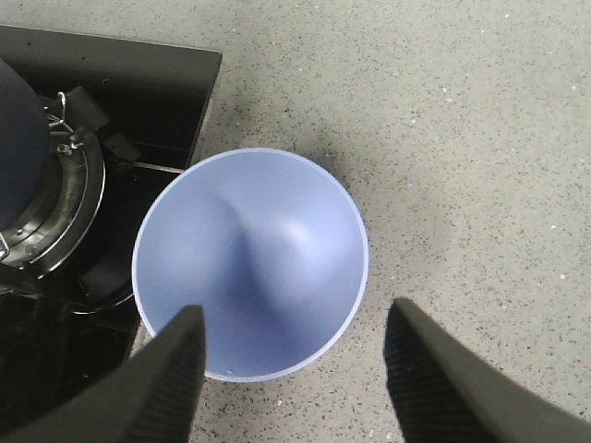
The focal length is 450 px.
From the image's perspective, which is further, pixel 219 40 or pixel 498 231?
pixel 219 40

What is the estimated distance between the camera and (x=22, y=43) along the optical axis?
0.450 m

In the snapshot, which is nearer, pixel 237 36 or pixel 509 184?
pixel 509 184

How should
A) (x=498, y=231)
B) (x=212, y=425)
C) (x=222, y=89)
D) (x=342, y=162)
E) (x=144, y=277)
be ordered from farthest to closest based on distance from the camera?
(x=222, y=89), (x=342, y=162), (x=498, y=231), (x=212, y=425), (x=144, y=277)

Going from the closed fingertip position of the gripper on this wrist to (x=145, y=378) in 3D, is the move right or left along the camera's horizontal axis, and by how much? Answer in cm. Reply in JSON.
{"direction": "left", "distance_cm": 2.7}

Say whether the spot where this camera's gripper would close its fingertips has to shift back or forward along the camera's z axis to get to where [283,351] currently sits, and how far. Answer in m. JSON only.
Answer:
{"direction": "forward", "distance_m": 0.165}

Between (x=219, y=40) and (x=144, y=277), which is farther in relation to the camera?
(x=219, y=40)

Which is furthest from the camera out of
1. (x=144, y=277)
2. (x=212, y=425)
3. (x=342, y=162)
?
(x=342, y=162)

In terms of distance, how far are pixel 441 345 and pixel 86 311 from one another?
0.330 metres

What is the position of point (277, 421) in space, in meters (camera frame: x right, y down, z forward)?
(-0.015, 0.146, 0.317)

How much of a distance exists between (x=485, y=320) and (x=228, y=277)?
190mm

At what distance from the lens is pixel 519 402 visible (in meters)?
0.070

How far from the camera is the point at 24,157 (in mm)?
302

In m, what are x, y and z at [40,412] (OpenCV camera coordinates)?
(-0.187, 0.145, 0.330)

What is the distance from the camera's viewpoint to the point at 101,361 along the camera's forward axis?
13.35 inches

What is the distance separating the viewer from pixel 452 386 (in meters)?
0.076

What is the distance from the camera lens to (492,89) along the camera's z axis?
1.275ft

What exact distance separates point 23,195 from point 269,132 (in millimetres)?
191

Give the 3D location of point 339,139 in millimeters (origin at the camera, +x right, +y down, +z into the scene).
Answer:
(34, -62, 386)

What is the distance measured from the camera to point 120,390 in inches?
2.96

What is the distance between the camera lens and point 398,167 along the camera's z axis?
1.222 feet

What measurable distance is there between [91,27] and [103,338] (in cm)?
30.4

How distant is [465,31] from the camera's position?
0.411m

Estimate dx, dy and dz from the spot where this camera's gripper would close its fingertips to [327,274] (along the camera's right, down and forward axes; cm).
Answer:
(2.0, 1.3, 20.6)

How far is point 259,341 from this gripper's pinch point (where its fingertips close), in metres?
0.197

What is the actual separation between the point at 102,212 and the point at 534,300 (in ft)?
1.123

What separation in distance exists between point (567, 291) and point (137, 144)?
0.361 m
